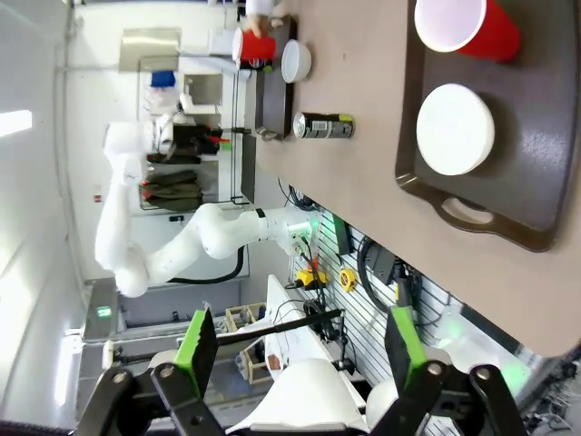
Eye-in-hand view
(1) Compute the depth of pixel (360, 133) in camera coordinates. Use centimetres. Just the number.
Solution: 63
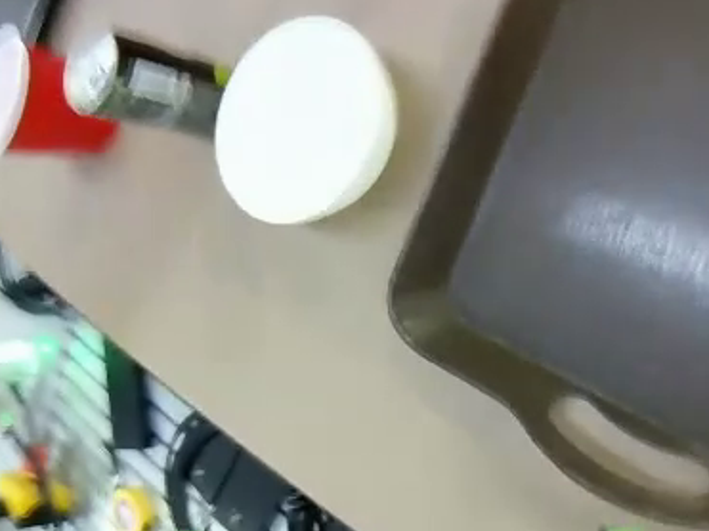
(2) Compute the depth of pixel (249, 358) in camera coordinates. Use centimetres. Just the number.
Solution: 45
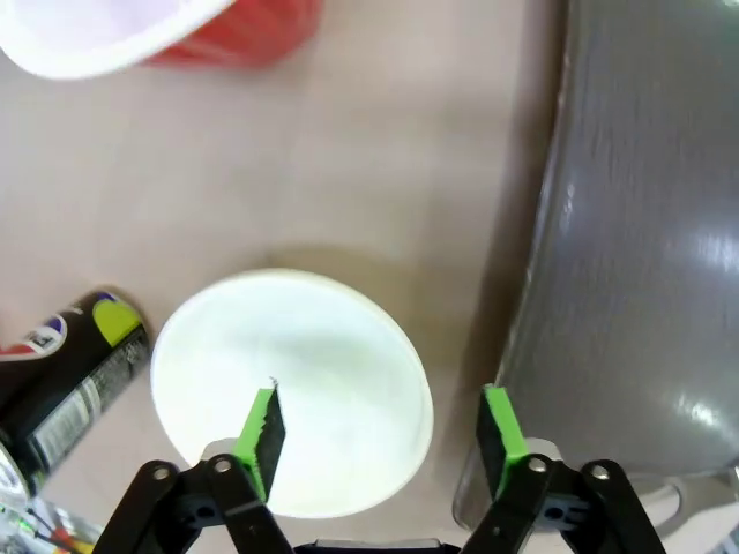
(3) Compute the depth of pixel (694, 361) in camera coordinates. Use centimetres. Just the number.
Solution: 19
